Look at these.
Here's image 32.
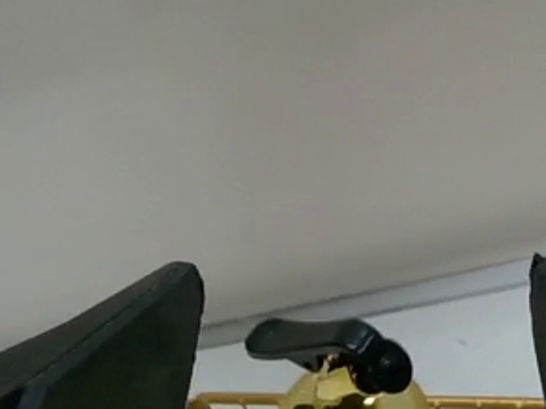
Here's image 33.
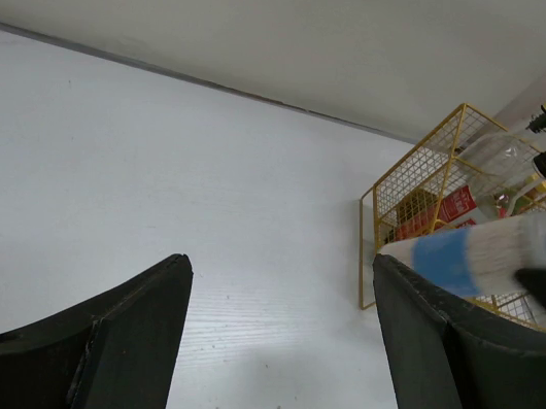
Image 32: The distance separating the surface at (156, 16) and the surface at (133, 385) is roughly 0.309 metres.
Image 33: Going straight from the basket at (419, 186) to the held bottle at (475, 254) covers 0.286 metres.
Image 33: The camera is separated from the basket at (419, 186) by 0.566 metres.
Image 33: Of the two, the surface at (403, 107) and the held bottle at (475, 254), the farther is the surface at (403, 107).
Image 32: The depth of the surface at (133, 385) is 0.117 metres.
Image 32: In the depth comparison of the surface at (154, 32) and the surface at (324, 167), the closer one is the surface at (154, 32).
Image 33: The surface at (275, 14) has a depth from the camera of 0.607 metres.
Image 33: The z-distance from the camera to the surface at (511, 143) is 0.505 metres.
